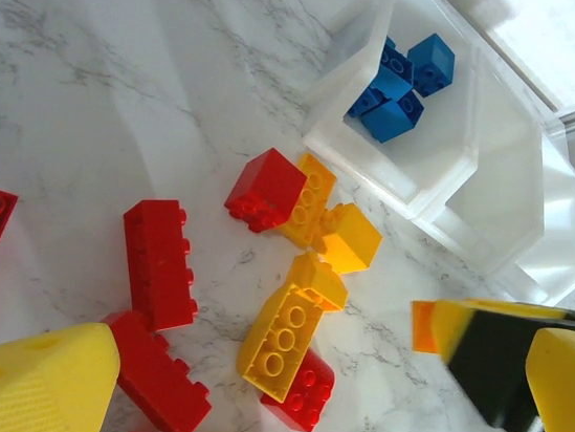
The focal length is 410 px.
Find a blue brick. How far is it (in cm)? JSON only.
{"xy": [432, 58], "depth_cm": 35.3}
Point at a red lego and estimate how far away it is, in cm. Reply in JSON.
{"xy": [262, 199], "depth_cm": 24.6}
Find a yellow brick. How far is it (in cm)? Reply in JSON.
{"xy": [302, 225], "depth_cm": 29.0}
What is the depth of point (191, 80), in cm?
26.8
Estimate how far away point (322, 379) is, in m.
0.258
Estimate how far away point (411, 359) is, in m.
0.348
